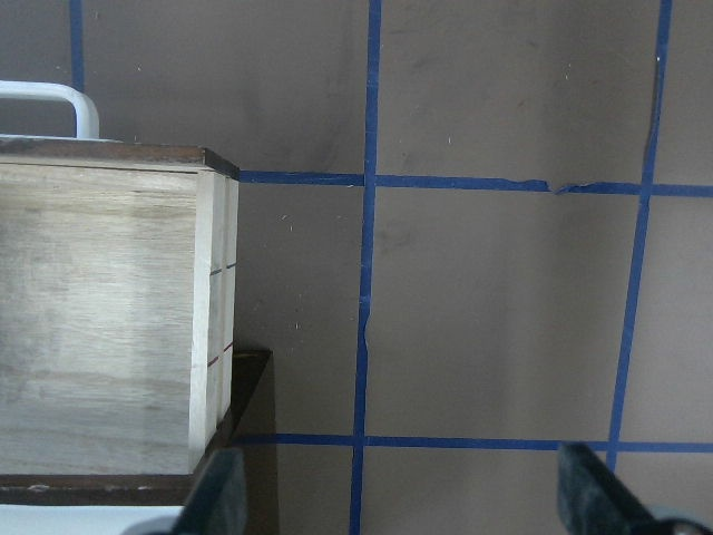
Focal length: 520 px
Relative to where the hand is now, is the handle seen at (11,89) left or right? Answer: left
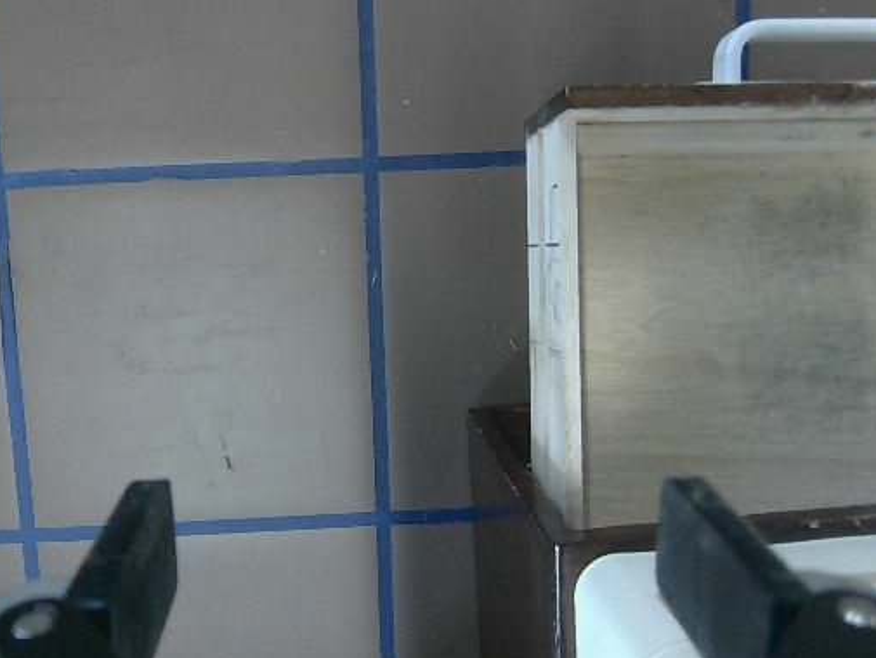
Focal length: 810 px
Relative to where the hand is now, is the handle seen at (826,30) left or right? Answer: right
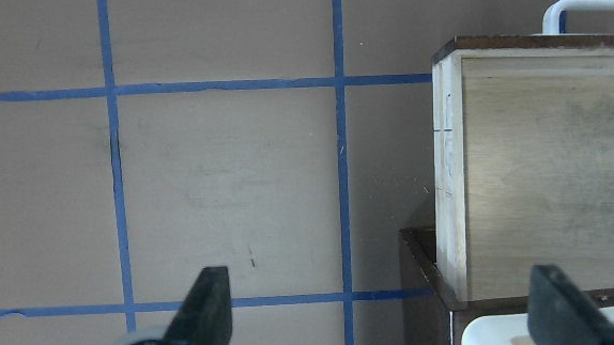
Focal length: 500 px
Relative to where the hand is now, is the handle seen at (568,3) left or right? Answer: right
